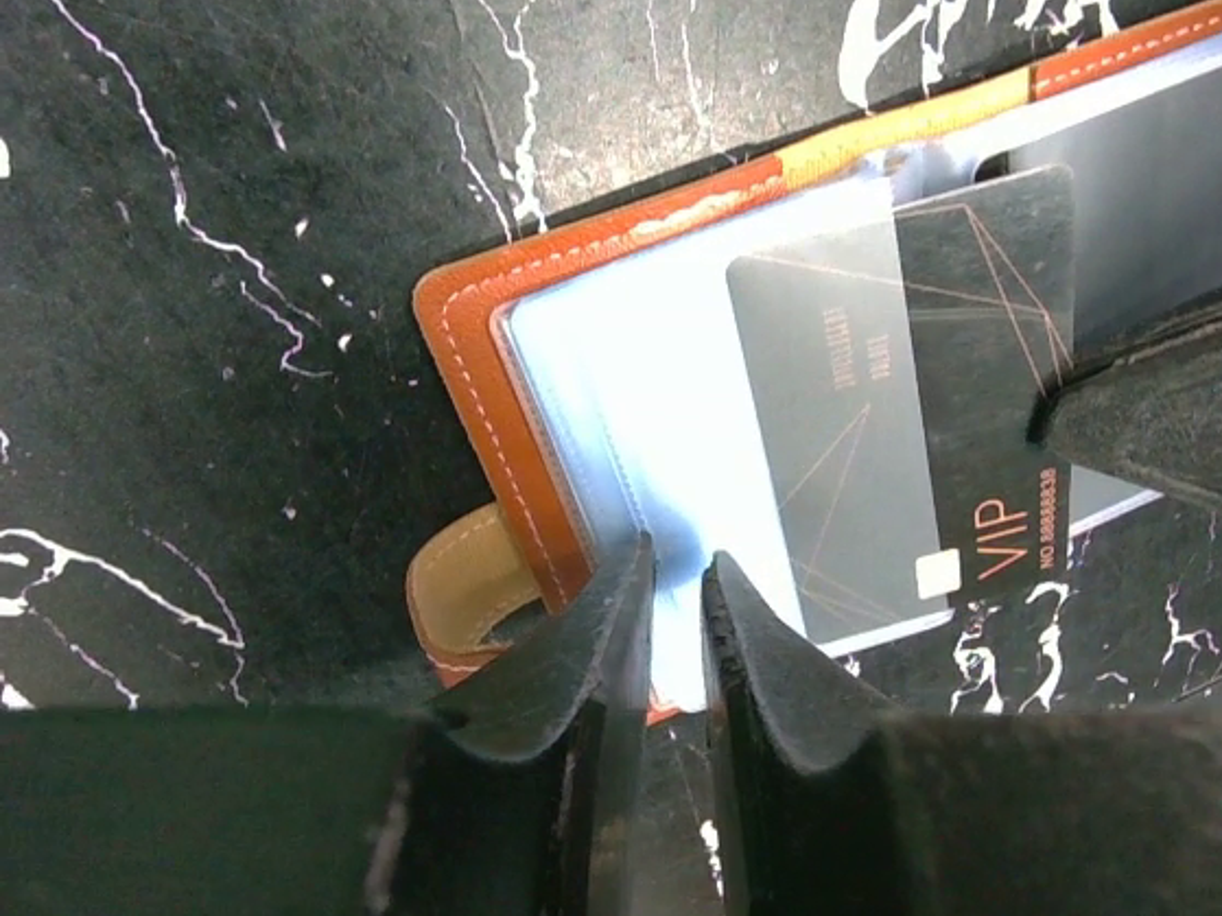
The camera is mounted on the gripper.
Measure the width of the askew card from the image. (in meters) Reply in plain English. I'd say 0.053 meters.
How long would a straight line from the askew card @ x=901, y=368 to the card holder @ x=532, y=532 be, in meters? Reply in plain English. I get 0.066 meters.
